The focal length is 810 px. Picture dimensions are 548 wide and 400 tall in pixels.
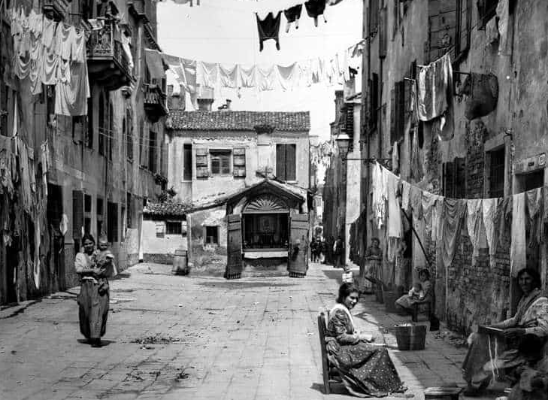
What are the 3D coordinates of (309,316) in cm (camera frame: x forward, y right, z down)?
(1664, 73, 238)

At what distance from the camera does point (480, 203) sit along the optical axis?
9765 mm

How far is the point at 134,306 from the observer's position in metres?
18.1

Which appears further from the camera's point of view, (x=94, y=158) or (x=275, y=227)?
(x=275, y=227)

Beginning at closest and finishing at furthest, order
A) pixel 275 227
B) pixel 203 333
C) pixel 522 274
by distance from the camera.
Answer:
pixel 522 274
pixel 203 333
pixel 275 227

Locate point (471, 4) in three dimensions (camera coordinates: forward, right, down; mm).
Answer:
(12642, 3083, -3042)

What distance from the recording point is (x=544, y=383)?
643 cm

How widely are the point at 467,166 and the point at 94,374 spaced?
6556 mm

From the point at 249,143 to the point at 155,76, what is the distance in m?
8.58

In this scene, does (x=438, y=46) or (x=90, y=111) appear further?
(x=90, y=111)

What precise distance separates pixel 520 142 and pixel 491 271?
7.13ft

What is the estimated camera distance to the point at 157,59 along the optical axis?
36.7m

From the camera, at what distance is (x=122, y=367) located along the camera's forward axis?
10140 mm

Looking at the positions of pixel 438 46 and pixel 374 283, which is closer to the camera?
pixel 438 46

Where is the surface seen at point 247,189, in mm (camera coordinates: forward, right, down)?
(31897, -1037, -430)

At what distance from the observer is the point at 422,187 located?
16.2 meters

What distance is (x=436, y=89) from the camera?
12.8 meters

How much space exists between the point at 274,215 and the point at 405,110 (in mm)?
14665

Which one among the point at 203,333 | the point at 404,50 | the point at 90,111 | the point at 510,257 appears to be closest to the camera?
the point at 510,257

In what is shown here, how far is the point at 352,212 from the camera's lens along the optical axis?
4129 centimetres

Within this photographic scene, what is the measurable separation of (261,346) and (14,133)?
7.39 meters

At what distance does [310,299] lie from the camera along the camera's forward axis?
68.5ft

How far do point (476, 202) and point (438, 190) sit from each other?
202 inches
